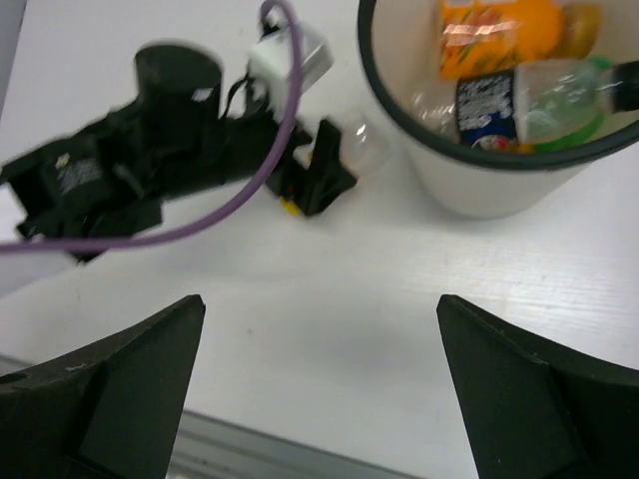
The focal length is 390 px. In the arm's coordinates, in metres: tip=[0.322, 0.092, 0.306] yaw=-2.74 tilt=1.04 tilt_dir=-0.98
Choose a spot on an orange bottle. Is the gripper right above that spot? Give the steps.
Orange bottle: at (495, 35)
Where the gripper would land: (408, 305)
Error right in the image ≈ 0.091 m
Error up in the image ≈ 0.193 m
Image right, in the arm's axes = (cos(yaw), sin(yaw)) = (cos(-2.74), sin(-2.74)) = (-0.920, -0.391)
Image up, in the arm's axes = (-sin(yaw), cos(yaw)) = (0.391, -0.920)
Move = error right · image right + error up · image up = 0.091 · (-0.920, -0.391) + 0.193 · (0.391, -0.920) = (-0.008, -0.213) m
Target = tip + move = (0.322, 0.092) + (-0.008, -0.213) = (0.314, -0.121) m
Length of the move = √((-0.008)² + (-0.213)²) = 0.213 m
Lined up (within 0.02 m)? 0.213 ≥ 0.02, so no
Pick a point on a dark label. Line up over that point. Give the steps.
Dark label: at (499, 105)
Where the gripper would land: (408, 305)
Error right in the image ≈ 0.087 m
Error up in the image ≈ 0.131 m
Image right, in the arm's axes = (cos(yaw), sin(yaw)) = (cos(-2.74), sin(-2.74)) = (-0.920, -0.391)
Image up, in the arm's axes = (-sin(yaw), cos(yaw)) = (0.391, -0.920)
Move = error right · image right + error up · image up = 0.087 · (-0.920, -0.391) + 0.131 · (0.391, -0.920) = (-0.029, -0.155) m
Target = tip + move = (0.322, 0.092) + (-0.029, -0.155) = (0.293, -0.063) m
Length of the move = √((-0.029)² + (-0.155)²) = 0.158 m
Lined up before moving (within 0.02 m)? 0.158 ≥ 0.02, so no
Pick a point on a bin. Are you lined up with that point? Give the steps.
Bin: at (469, 189)
Where the gripper would land: (408, 305)
Error right in the image ≈ 0.067 m
Error up in the image ≈ 0.092 m
Image right, in the arm's axes = (cos(yaw), sin(yaw)) = (cos(-2.74), sin(-2.74)) = (-0.920, -0.391)
Image up, in the arm's axes = (-sin(yaw), cos(yaw)) = (0.391, -0.920)
Move = error right · image right + error up · image up = 0.067 · (-0.920, -0.391) + 0.092 · (0.391, -0.920) = (-0.026, -0.111) m
Target = tip + move = (0.322, 0.092) + (-0.026, -0.111) = (0.296, -0.019) m
Length of the move = √((-0.026)² + (-0.111)²) = 0.114 m
Lined up (within 0.02 m)? 0.114 ≥ 0.02, so no
